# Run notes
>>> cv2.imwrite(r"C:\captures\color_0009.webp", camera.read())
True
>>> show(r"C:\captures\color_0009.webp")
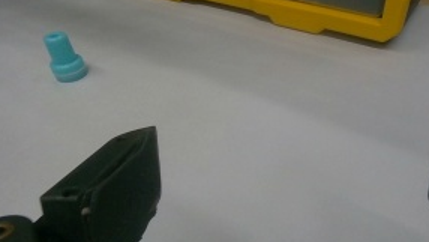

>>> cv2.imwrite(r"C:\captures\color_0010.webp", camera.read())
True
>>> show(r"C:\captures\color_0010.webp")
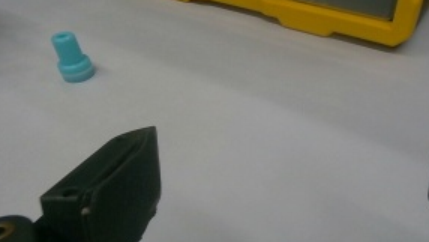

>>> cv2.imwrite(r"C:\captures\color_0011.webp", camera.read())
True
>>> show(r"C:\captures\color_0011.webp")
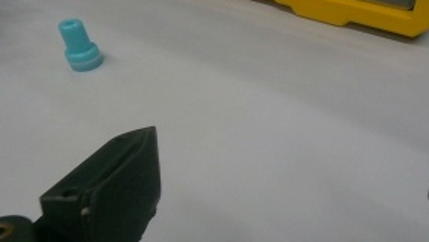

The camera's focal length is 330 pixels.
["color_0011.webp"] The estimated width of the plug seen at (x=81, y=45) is 2 cm.
